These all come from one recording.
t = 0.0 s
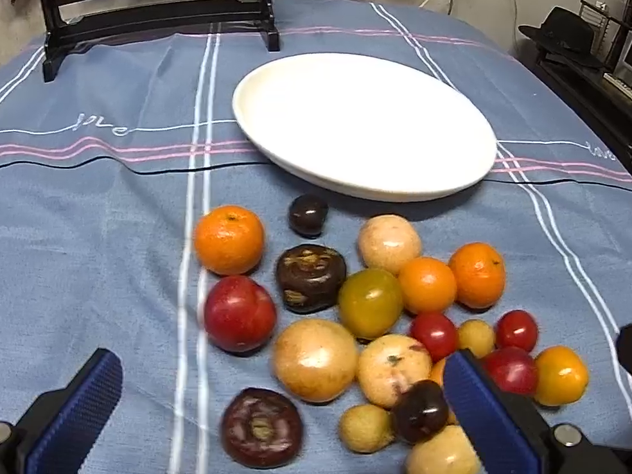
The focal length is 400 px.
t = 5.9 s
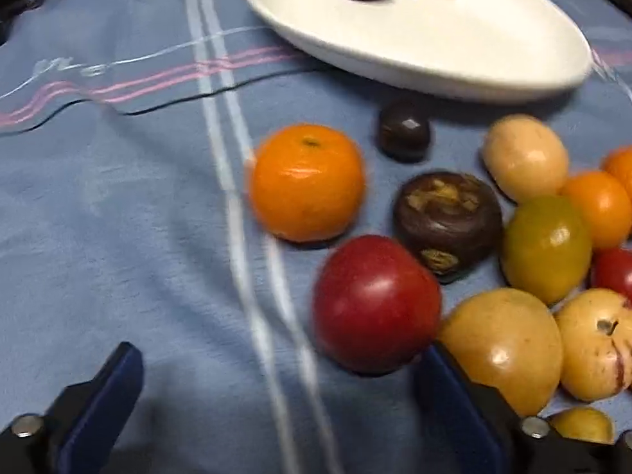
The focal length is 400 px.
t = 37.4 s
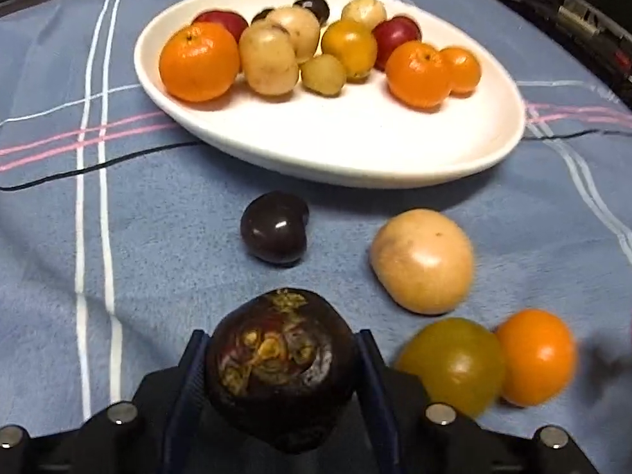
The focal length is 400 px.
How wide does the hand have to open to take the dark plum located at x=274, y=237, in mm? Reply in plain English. In reality, the dark plum located at x=274, y=237 is 28 millimeters wide.
